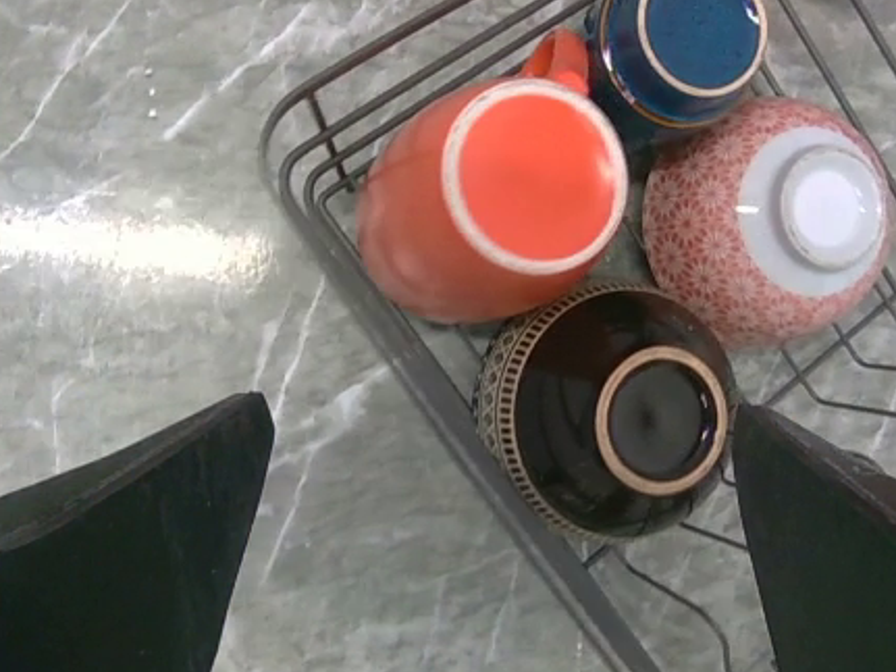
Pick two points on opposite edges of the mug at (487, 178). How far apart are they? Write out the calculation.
True size ≈ 6.9 cm
Edge pixels: (441, 98), (556, 296)
Size in pixels = √((556 - 441)² + (296 - 98)²) = 229 px
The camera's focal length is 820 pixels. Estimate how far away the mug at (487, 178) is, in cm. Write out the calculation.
Depth = focal length × true size / size in pixels = 820 × 6.9 / 229 = 24.7 cm
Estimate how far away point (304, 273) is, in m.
0.342
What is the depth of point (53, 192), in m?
0.314
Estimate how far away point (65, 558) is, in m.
0.084
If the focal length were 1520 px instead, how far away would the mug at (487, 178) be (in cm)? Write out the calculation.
Depth = focal length × true size / size in pixels = 1520 × 6.9 / 229 = 45.8 cm
